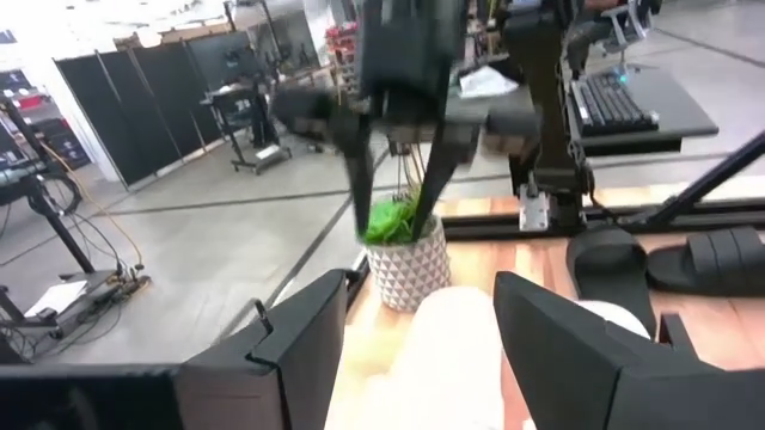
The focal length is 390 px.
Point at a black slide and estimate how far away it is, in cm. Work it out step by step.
Position in the image: (604, 251)
Edges: (577, 289), (645, 279)
Span in pixels = sqrt((645 - 577)^2 + (289 - 279)^2) = 69 px
Real span ≈ 9.8 cm
Distance = focal length * real span / span in pixels = 390 * 9.8 / 69 = 55.4 cm
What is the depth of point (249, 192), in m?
4.04
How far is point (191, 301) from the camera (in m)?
2.47
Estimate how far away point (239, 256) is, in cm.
285.8
